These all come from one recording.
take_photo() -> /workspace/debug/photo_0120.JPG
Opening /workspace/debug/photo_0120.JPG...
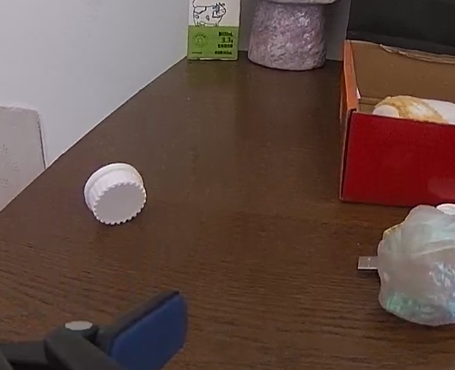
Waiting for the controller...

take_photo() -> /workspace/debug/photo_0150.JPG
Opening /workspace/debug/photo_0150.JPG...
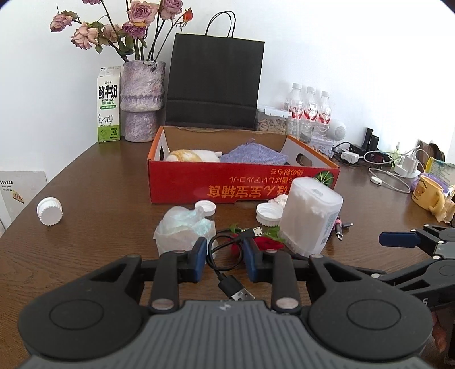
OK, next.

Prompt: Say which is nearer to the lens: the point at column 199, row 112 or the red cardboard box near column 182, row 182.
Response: the red cardboard box near column 182, row 182

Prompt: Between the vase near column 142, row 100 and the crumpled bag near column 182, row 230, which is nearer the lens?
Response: the crumpled bag

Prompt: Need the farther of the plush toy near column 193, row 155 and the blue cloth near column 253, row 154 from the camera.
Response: the blue cloth

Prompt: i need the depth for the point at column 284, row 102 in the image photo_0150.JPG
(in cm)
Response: 68.2 centimeters

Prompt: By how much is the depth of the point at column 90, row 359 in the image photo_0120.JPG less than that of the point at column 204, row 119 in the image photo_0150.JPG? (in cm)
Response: 48.8 centimeters

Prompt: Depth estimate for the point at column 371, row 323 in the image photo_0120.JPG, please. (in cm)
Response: 25.2 centimeters

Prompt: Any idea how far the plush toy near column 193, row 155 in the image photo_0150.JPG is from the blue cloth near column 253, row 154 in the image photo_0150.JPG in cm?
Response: 12.1 centimeters

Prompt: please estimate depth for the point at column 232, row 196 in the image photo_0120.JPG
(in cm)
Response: 36.8 centimeters

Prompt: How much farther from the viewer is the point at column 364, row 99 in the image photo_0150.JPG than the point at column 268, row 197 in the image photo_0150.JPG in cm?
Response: 35.4 centimeters

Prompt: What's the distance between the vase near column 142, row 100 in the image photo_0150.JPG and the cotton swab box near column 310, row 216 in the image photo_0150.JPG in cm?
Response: 51.2 centimeters

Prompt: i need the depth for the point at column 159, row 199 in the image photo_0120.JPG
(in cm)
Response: 36.7 centimeters

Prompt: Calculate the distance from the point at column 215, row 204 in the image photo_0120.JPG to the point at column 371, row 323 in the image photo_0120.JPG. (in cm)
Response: 14.8 centimeters

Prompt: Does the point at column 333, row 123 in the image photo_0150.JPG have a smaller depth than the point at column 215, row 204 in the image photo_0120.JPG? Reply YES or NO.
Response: NO

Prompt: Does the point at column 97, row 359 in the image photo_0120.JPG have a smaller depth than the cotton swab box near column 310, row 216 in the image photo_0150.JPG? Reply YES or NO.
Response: YES

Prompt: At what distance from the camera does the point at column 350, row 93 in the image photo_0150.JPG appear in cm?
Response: 68.3 centimeters

